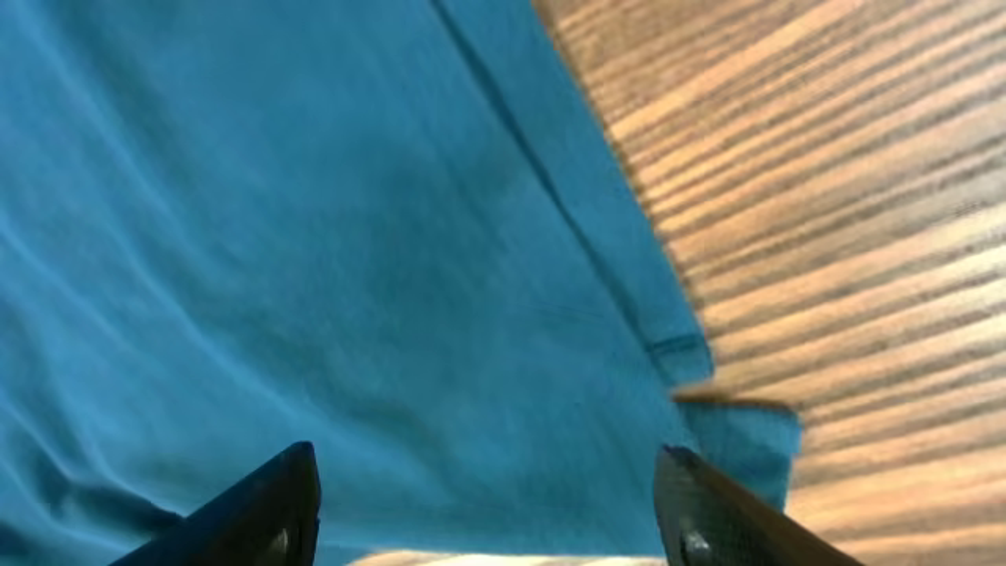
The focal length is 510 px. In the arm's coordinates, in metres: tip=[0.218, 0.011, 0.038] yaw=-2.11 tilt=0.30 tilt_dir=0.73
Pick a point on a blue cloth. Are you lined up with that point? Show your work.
Blue cloth: at (334, 260)
Where the gripper would land: (549, 352)
Gap right in the picture ≈ -0.066 m
Gap up in the picture ≈ 0.020 m
Picture right, in the arm's axes = (cos(yaw), sin(yaw)) = (cos(-2.11), sin(-2.11)) = (-0.513, -0.858)
Picture up, in the arm's axes = (-sin(yaw), cos(yaw)) = (0.858, -0.513)
Move = gap right × picture right + gap up × picture up = -0.066 × (-0.513, -0.858) + 0.020 × (0.858, -0.513) = (0.051, 0.046) m
Goal = tip + move = (0.218, 0.011) + (0.051, 0.046) = (0.269, 0.057) m
Distance to move = √(0.051² + 0.046²) = 0.069 m
Lined up (within 0.02 m)? 0.069 ≥ 0.02, so no
